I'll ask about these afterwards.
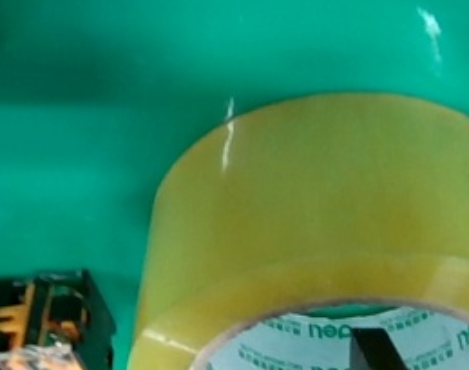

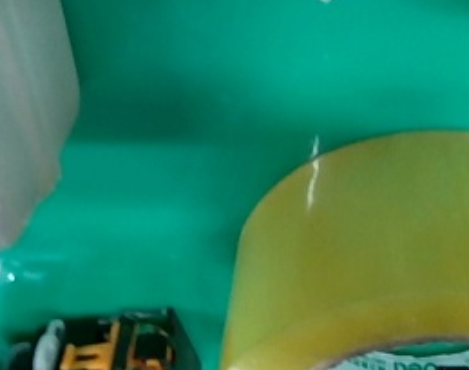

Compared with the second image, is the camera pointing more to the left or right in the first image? Right.
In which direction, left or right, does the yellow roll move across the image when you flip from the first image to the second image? Right.
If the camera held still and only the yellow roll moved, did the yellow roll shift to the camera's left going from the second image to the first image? Yes.
